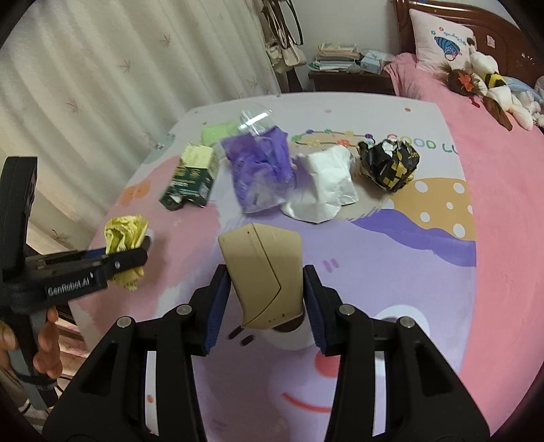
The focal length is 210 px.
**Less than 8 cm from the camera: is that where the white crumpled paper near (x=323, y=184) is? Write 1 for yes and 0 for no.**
0

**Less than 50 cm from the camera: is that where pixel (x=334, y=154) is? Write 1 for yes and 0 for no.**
1

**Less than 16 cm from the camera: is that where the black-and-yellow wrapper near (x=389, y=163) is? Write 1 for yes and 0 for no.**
0

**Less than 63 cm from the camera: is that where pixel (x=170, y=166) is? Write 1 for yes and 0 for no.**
1

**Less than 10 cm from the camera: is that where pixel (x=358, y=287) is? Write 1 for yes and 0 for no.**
0

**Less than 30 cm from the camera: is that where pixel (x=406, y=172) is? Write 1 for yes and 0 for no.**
1

